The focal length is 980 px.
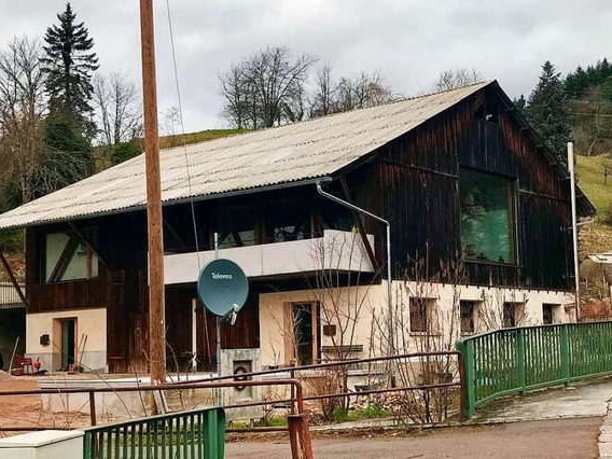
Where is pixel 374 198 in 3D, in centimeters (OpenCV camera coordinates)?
(192, -86, 2759)

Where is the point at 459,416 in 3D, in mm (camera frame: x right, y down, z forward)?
(2300, 2800, 14750)

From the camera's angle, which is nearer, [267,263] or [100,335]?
[267,263]

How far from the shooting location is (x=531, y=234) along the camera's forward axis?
3387 cm

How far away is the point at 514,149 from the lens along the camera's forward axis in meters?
33.7

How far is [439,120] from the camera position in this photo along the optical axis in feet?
99.2

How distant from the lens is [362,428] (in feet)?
49.7

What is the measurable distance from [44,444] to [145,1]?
1355 centimetres

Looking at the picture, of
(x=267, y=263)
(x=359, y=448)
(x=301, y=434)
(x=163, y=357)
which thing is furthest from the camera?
(x=267, y=263)

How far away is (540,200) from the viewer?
1366 inches

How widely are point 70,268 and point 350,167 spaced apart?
14.5 metres

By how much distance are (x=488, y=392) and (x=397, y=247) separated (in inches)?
495

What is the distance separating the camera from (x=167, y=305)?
104 ft

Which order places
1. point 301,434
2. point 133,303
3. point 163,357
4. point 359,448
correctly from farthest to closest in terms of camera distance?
point 133,303 → point 163,357 → point 359,448 → point 301,434

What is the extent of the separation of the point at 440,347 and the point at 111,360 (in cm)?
1778

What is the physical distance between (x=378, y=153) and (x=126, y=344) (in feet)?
37.0

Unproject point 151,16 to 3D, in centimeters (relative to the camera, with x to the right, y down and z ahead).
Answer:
(-286, -394, 1823)

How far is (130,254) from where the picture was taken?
33.0 m

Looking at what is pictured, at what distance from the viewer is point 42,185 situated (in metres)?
56.7

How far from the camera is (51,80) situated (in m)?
71.9

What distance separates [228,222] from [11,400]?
816cm

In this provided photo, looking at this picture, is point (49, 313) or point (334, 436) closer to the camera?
point (334, 436)

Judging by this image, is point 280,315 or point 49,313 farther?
point 49,313
